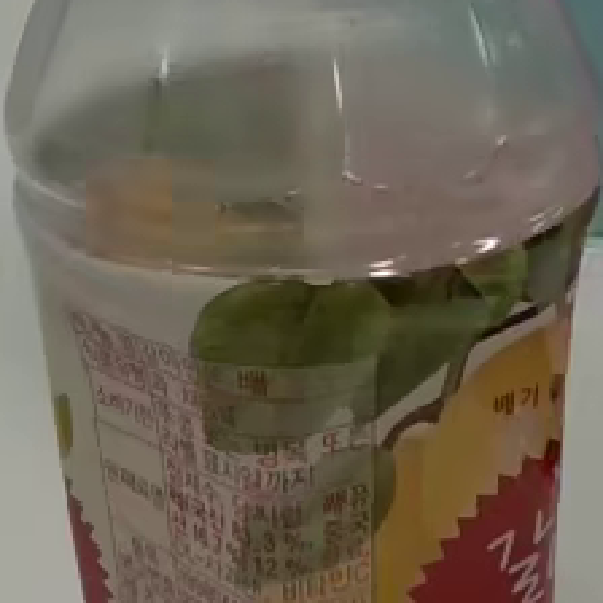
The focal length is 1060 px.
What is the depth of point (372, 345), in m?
0.100
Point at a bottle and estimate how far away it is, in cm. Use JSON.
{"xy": [302, 197], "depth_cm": 9.6}
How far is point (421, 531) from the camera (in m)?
0.112
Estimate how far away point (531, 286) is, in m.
0.105
